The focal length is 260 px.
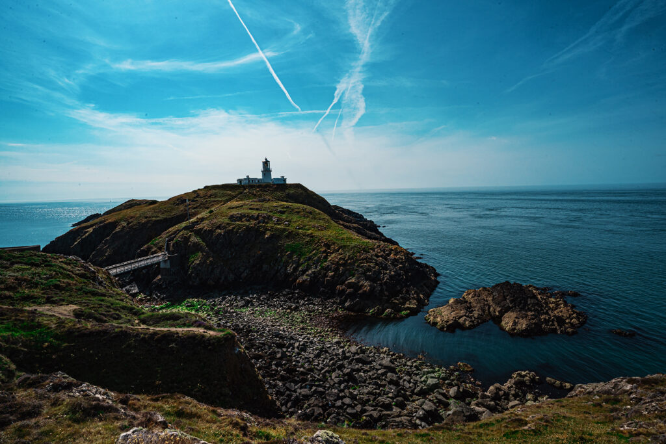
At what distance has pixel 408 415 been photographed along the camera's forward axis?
20219 mm

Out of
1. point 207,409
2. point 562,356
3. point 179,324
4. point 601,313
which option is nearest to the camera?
point 207,409

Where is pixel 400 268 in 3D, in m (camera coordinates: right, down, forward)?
(12.35, 8.59, 48.12)

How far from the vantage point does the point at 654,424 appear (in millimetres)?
14891

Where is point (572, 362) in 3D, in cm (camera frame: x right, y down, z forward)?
(2476, 1451, 2709)

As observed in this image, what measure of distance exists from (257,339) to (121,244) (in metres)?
55.4

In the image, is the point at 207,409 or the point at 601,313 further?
the point at 601,313

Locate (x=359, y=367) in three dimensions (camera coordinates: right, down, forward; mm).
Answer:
(2605, 14407, 25938)

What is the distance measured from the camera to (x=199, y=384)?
17.6 meters

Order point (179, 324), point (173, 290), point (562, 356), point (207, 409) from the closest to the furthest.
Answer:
point (207, 409) < point (179, 324) < point (562, 356) < point (173, 290)

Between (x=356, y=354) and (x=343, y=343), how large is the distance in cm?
277

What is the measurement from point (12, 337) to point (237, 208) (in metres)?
54.0

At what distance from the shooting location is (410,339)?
106 ft

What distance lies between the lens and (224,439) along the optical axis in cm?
1287

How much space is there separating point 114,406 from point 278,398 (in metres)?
12.3

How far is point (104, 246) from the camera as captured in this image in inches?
2549

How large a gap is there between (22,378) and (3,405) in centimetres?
290

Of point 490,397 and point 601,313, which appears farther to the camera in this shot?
point 601,313

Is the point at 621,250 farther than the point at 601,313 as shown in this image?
Yes

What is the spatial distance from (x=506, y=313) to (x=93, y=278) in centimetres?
5386

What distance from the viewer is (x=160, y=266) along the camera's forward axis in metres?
51.6

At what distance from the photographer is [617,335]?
31.1 meters

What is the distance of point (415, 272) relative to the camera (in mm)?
49656
